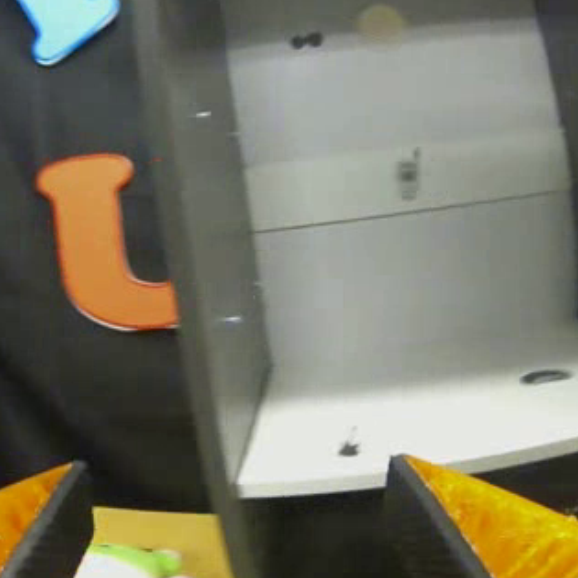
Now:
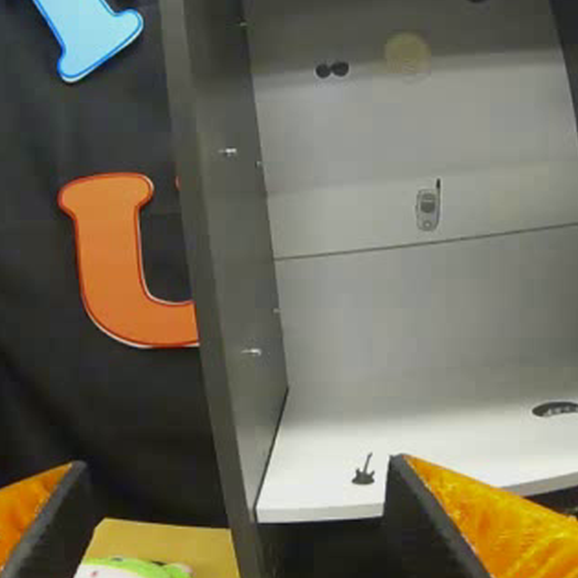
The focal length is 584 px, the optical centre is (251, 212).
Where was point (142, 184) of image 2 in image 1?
[120, 165]
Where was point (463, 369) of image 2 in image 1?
[447, 341]
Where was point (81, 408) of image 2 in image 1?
[66, 393]
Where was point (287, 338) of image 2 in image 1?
[267, 312]
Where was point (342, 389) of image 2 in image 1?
[325, 362]
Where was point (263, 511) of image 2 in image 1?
[245, 485]
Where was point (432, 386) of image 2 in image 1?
[416, 356]
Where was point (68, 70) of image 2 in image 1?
[44, 54]
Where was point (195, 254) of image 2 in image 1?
[172, 233]
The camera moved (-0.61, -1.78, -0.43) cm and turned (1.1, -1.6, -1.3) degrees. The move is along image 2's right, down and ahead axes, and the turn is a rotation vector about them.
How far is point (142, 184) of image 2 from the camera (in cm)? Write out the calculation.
Same point in image 1: (120, 165)
Lens distortion: too large to triangulate
Depth by eye ≈ 80.6 cm
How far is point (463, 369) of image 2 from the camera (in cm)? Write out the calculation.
Same point in image 1: (447, 341)
Lens distortion: too large to triangulate
Depth by eye ≈ 53.8 cm
